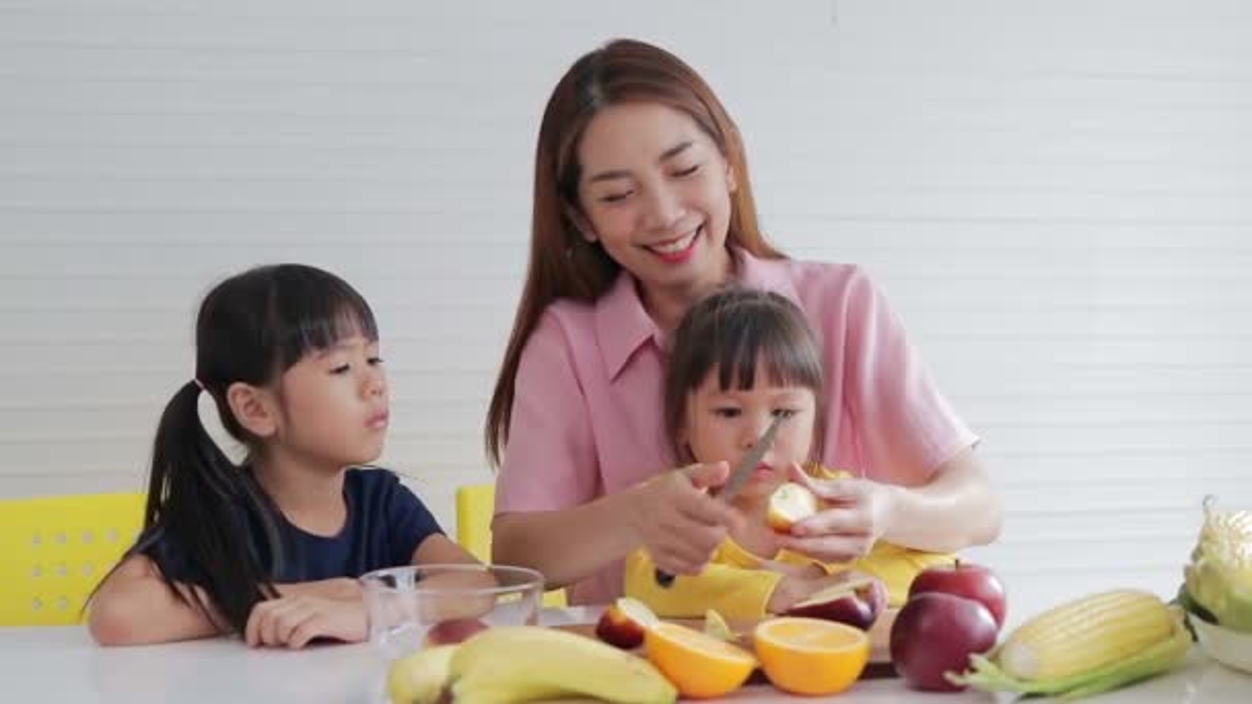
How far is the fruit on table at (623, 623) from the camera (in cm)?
111.1
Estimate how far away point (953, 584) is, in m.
1.086
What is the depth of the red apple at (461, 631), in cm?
105.9
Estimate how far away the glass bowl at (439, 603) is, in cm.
109.7
